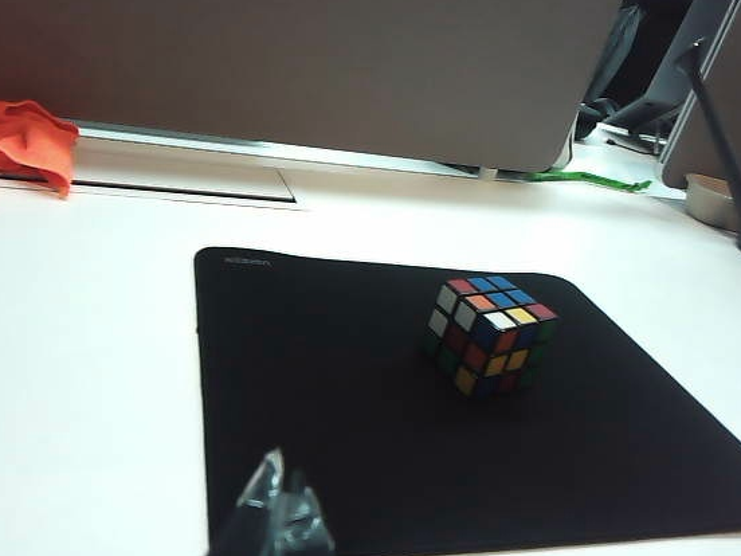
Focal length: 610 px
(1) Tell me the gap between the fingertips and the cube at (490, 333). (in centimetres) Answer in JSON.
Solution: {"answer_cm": 30.2}
